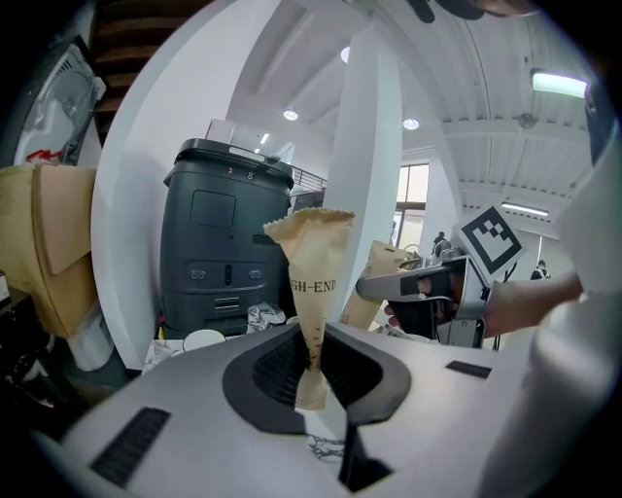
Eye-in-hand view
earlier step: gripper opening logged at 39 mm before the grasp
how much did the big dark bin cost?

can't tell from the photo

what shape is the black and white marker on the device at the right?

it's a square, tilted to one side.

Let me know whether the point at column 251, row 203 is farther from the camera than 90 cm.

no

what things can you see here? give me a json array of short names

["paper wrapper", "dark plastic bin", "cardboard box", "hand-held device", "square marker", "pillar", "ceiling lights", "window", "person's arm"]

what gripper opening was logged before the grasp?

the gripper opening was logged at 39 mm.

